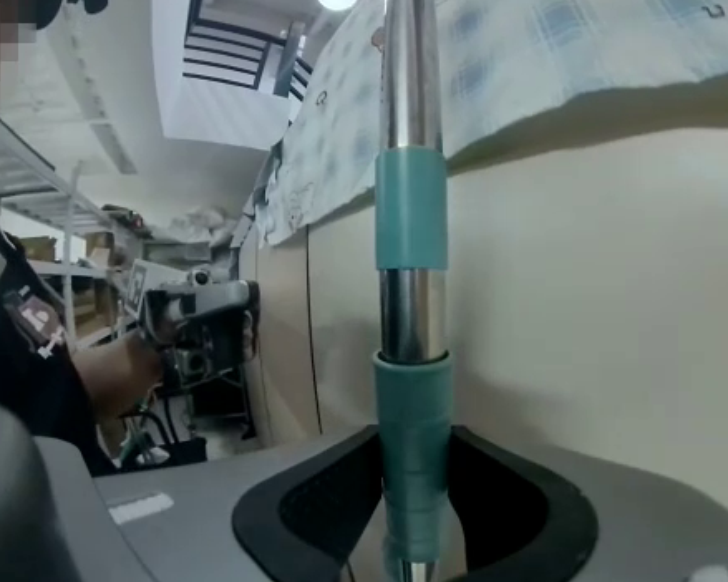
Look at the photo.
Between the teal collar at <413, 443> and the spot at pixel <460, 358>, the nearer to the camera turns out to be the teal collar at <413, 443>.
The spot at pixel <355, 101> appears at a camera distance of 287 millimeters.
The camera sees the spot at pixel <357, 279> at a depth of 313 millimeters.
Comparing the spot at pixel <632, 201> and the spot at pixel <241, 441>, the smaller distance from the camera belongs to the spot at pixel <632, 201>.
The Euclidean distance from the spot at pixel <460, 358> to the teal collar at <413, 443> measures 113 millimeters.
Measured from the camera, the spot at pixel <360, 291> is 305 millimeters away.
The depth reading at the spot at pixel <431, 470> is 78 millimeters.
